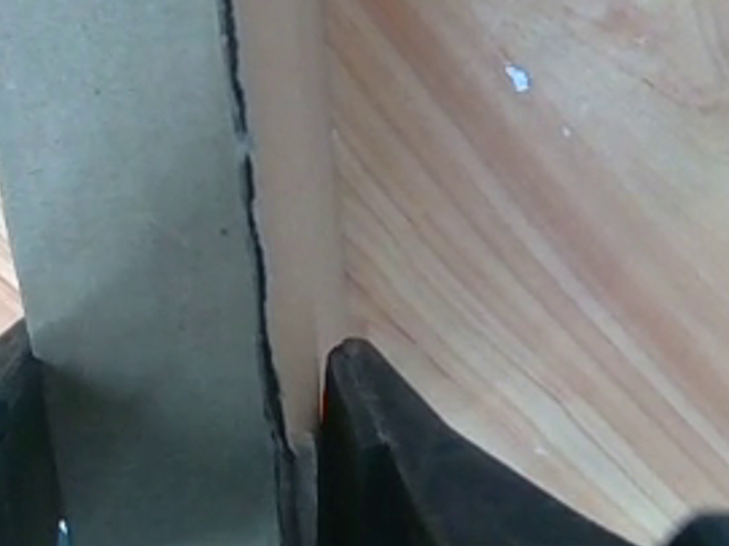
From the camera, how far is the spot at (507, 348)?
27.0 cm
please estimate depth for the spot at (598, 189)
25.3 cm
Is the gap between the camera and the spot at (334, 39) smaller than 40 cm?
yes
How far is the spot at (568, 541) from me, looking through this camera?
8.2 cm
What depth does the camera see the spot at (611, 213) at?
25.5 cm
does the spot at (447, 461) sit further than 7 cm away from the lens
yes
